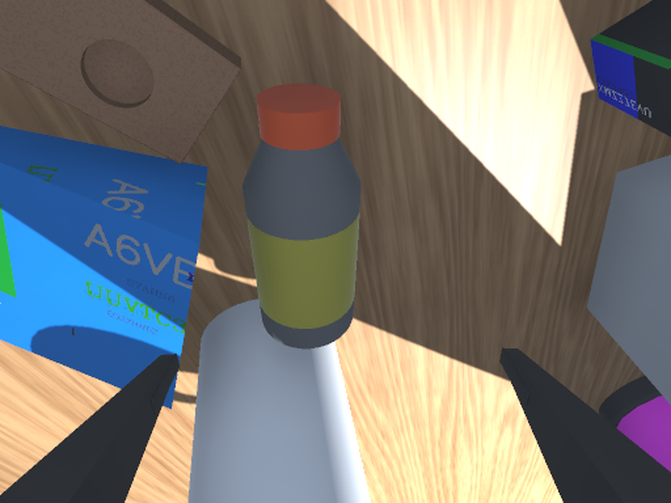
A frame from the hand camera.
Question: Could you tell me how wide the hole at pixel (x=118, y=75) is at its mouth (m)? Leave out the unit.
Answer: 0.022

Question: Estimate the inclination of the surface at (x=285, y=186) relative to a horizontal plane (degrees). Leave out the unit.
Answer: 35

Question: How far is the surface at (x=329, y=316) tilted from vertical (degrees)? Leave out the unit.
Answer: 71

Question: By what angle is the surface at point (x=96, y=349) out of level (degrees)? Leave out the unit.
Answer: 24

